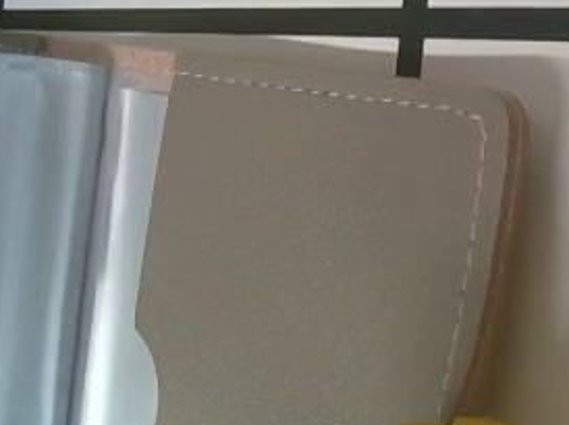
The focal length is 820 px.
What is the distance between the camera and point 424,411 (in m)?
0.10

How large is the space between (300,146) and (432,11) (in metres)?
0.02

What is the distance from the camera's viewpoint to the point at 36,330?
0.14 meters

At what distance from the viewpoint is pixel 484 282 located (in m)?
0.09

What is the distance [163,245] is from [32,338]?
0.03 m

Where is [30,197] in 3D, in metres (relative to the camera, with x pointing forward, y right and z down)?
(0.135, -0.038, -0.002)

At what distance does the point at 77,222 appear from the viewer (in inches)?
5.39

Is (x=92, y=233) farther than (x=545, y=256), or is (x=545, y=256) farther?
(x=92, y=233)

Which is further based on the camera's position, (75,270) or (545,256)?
(75,270)

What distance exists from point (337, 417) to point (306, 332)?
0.01 meters

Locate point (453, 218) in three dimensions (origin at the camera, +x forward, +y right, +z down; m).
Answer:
(0.093, 0.019, 0.001)

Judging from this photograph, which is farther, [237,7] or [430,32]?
[237,7]

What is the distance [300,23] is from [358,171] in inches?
1.11

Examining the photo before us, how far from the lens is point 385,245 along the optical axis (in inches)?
3.89

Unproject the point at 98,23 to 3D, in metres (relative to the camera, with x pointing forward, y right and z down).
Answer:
(0.149, -0.032, -0.033)

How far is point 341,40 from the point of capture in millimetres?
112

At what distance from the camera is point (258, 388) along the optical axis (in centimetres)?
11.2

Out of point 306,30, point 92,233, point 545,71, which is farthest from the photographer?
point 92,233

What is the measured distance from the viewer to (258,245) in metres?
0.11

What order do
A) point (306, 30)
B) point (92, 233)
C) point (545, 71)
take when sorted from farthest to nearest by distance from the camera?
point (92, 233)
point (306, 30)
point (545, 71)

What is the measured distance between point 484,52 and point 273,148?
31mm

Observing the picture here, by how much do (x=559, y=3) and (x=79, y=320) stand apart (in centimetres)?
9.1

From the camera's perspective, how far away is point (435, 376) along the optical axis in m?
0.10
